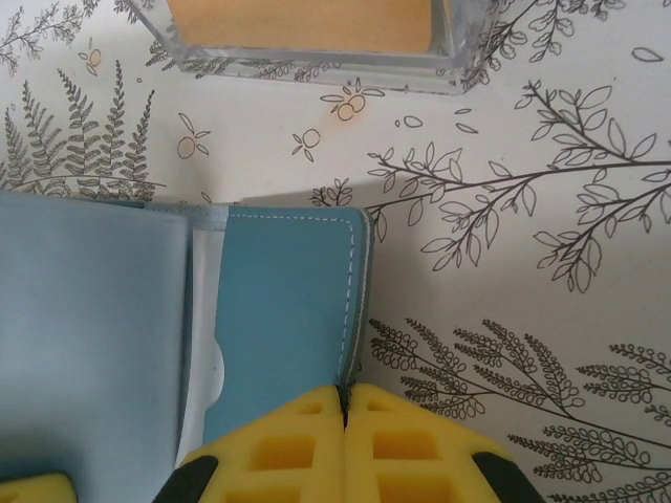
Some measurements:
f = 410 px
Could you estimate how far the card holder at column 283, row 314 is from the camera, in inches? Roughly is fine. 4 inches
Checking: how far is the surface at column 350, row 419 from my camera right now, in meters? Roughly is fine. 0.07 meters
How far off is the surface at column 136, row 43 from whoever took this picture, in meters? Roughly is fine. 0.16 meters
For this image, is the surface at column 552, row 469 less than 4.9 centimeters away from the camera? no
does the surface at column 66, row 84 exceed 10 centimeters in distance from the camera yes
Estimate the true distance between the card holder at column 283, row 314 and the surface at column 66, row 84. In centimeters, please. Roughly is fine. 16 centimeters
